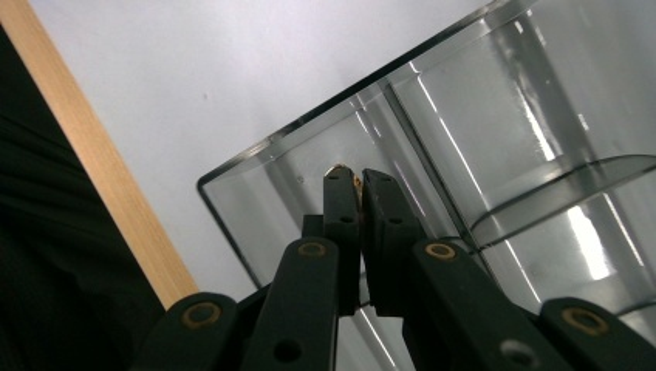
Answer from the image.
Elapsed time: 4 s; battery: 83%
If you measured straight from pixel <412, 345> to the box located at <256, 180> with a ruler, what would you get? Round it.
roughly 9 cm
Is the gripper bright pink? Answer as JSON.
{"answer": "no"}
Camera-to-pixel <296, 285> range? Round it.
roughly 6 cm
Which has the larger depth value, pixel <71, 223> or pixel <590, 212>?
pixel <71, 223>
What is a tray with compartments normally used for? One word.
Organizing
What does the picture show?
A black gripper reaches over a clear plastic tray with divided compartments on a white surface, holding something small and gold-brown at its tips.
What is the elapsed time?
The elapsed time is 4 s.
